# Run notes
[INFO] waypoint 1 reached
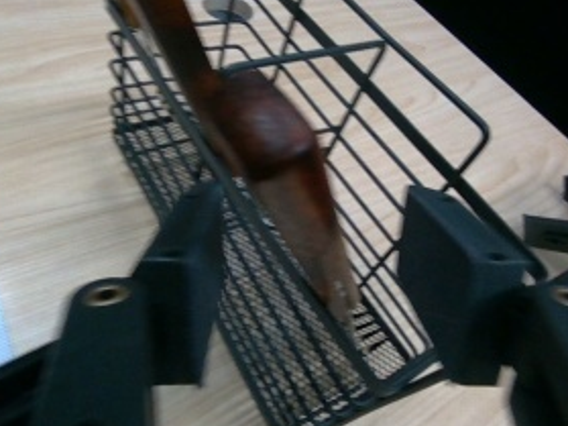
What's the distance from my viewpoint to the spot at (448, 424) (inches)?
Around 9.7 inches.
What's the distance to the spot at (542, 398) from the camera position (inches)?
Around 2.7 inches.
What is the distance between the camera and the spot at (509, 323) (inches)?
Around 3.1 inches.
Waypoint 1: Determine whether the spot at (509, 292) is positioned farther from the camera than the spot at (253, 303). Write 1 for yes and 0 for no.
0
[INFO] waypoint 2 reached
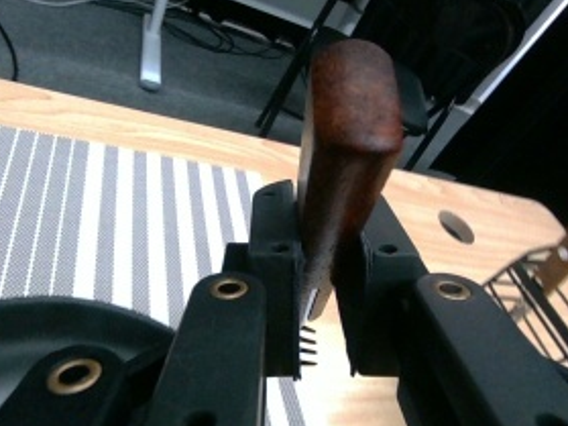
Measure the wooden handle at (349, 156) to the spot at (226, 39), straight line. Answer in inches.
Around 81.2 inches.
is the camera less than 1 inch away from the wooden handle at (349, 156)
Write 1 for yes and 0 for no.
0
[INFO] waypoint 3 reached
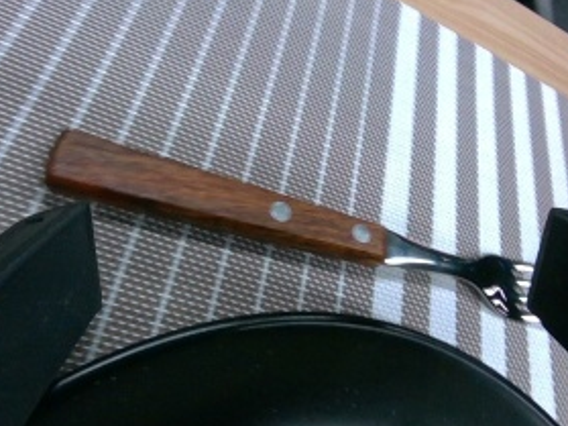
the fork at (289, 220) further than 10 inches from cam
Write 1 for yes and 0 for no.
0
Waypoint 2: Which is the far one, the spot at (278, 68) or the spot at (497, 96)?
The spot at (278, 68).
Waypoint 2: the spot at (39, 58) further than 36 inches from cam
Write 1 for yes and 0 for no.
1
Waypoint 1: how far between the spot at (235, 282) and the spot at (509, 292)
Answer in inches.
Around 7.7 inches.
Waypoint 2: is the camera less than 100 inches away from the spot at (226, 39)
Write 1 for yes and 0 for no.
1
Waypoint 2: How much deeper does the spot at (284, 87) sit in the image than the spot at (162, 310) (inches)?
Around 35.9 inches.
